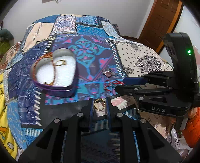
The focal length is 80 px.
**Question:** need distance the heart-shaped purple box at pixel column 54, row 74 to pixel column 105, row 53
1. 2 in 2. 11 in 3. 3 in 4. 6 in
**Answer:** 4

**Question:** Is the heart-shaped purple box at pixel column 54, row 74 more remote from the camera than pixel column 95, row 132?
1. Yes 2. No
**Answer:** 1

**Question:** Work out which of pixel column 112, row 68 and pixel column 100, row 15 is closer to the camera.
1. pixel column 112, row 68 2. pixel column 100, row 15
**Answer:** 1

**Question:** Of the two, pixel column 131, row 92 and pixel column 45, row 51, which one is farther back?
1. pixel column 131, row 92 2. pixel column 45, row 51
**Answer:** 2

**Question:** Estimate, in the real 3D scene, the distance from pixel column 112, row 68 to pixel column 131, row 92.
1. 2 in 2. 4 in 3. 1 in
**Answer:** 2

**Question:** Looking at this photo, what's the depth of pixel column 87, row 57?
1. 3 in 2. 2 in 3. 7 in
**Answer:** 3

